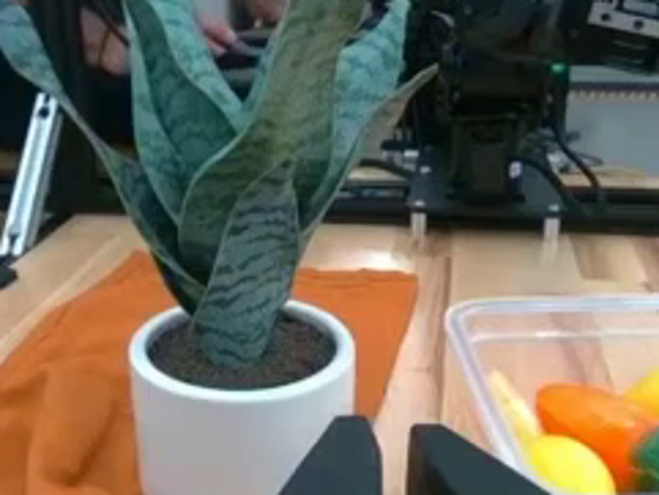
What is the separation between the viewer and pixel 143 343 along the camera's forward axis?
36.4 centimetres

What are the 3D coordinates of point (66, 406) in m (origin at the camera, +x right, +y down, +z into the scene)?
(-0.129, 0.078, 0.429)

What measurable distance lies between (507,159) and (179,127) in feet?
1.524

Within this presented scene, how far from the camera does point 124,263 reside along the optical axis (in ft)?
2.171

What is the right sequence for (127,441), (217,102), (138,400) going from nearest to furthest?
(217,102), (138,400), (127,441)

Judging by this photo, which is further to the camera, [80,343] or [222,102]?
[80,343]

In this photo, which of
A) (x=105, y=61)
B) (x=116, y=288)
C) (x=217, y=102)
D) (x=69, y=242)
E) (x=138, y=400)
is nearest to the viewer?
(x=217, y=102)

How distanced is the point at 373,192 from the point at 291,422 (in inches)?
18.26

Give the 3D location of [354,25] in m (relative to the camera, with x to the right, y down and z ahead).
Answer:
(0.007, -0.064, 0.267)

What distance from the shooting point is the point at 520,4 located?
20.48 inches

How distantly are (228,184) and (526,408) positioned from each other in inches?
7.55

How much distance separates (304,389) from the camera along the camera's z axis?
1.114 ft

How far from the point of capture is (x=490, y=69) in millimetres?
706

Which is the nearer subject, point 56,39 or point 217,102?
point 217,102

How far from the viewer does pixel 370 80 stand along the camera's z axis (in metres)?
0.350

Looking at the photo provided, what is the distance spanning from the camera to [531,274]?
651mm

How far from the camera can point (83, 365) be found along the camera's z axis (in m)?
0.480

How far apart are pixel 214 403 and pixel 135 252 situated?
37.4 cm

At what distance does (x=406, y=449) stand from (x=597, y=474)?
10.86 inches

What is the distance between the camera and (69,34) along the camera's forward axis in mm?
744

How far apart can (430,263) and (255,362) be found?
0.328 meters

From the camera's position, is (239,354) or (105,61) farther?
(105,61)

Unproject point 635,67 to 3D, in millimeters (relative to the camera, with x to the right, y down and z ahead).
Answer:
(188, -110, 568)
